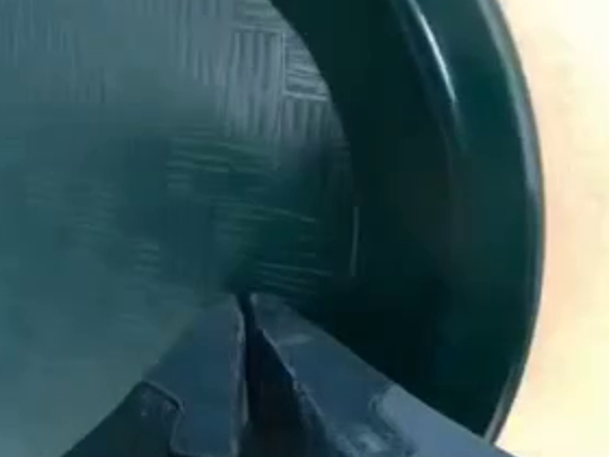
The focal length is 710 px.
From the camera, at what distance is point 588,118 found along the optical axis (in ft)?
0.353

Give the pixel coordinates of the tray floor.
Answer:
[148,260]

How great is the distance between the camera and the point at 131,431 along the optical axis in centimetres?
6.3

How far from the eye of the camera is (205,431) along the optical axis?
6.5cm

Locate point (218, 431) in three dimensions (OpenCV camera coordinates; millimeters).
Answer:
(-8, 19, 65)

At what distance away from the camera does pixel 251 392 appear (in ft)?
0.307

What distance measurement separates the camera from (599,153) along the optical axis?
0.109 meters

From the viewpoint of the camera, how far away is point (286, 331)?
0.296 ft

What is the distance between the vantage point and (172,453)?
6.0 centimetres

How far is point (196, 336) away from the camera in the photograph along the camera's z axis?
0.284ft
